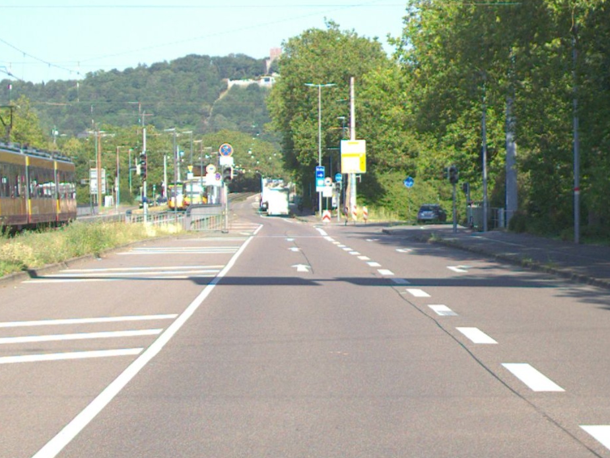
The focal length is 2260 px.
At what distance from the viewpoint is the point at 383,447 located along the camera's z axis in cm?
1390

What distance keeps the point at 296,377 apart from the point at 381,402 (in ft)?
8.33

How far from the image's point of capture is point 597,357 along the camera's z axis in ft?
71.2

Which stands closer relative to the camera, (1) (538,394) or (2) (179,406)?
(2) (179,406)

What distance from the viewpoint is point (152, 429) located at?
14.8 meters

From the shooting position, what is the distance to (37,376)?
19025 millimetres

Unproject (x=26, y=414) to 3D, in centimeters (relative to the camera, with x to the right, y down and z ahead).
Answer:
(-193, 128, 1572)

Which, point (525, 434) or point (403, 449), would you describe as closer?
point (403, 449)

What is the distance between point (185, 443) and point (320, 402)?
291 cm

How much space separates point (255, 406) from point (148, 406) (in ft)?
2.57

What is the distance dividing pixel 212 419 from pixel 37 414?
1.28 m

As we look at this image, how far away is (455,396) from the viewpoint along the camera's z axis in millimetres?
17511

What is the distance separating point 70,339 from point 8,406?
773 centimetres

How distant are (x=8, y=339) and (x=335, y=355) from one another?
3904 millimetres

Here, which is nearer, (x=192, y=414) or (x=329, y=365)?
(x=192, y=414)

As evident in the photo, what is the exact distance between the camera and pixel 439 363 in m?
20.7

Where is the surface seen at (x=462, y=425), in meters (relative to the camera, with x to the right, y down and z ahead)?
(1.06, 1.31, 15.17)

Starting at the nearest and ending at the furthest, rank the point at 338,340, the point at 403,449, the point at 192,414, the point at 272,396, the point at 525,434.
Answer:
the point at 403,449, the point at 525,434, the point at 192,414, the point at 272,396, the point at 338,340

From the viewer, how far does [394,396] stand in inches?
691

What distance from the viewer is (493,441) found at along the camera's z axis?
14234 millimetres

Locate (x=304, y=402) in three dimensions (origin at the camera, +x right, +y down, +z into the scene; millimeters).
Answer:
(-1, 1281, 16781)

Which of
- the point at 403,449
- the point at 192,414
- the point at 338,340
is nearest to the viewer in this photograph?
the point at 403,449

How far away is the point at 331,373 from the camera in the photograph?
64.5ft
